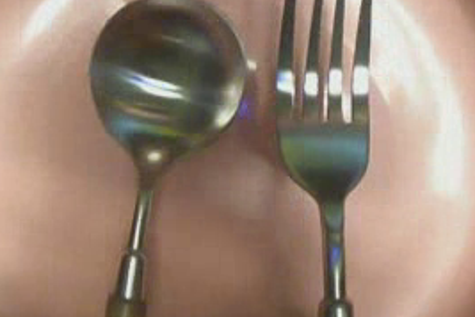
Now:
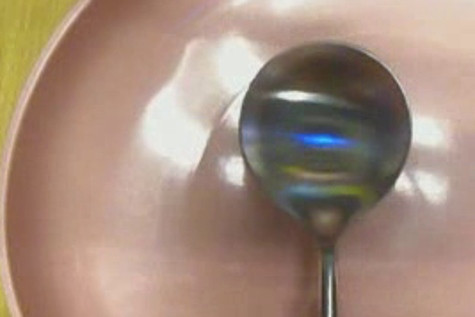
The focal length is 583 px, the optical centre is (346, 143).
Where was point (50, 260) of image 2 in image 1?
out of view
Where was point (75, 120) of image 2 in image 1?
out of view
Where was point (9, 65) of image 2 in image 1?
out of view
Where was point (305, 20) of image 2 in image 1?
out of view
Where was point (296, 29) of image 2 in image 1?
out of view
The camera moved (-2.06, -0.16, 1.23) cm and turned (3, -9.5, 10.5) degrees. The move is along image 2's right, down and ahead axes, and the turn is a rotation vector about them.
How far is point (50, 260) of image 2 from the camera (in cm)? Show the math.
Same point in image 1: out of view, so can't triangulate
Estimated depth ≈ 13.2 cm
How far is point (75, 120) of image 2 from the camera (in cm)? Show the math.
Same point in image 1: out of view, so can't triangulate
Estimated depth ≈ 13.6 cm
